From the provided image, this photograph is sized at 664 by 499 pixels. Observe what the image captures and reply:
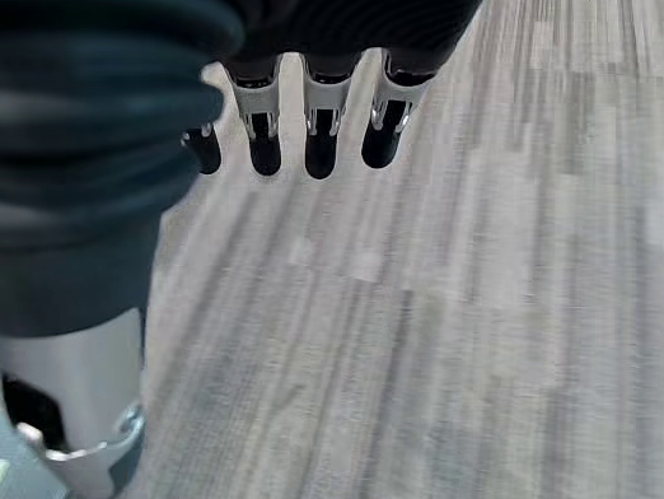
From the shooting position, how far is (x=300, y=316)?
0.534 metres

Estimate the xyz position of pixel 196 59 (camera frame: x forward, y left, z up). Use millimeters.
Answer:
(63, 22, 30)

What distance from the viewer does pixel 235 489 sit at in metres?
0.433

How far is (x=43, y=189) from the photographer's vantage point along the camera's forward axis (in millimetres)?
45

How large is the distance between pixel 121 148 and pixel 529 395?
1.697ft

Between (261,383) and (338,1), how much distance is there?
47.3 cm

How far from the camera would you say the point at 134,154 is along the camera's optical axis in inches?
2.09

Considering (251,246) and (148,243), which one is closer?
(148,243)

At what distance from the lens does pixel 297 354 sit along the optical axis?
1.664 ft

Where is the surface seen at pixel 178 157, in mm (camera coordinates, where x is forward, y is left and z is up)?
(66, 26, 16)

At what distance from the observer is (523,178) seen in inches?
24.10

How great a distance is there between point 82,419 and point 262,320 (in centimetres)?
47.8

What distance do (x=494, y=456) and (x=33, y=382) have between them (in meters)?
0.487

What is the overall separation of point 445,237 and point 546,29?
464 mm

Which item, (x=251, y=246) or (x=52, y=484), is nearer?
(x=52, y=484)

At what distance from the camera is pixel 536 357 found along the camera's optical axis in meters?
0.489

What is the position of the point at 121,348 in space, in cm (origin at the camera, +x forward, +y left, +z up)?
(6.3, 3.5, -1.6)

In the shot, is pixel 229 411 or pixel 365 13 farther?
pixel 229 411

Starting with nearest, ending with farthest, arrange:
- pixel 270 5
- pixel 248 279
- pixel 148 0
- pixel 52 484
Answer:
pixel 148 0 → pixel 270 5 → pixel 52 484 → pixel 248 279

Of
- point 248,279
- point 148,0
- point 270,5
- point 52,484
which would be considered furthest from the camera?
point 248,279

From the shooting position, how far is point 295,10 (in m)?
0.079

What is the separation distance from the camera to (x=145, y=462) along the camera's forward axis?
0.452 m

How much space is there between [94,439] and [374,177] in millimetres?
607
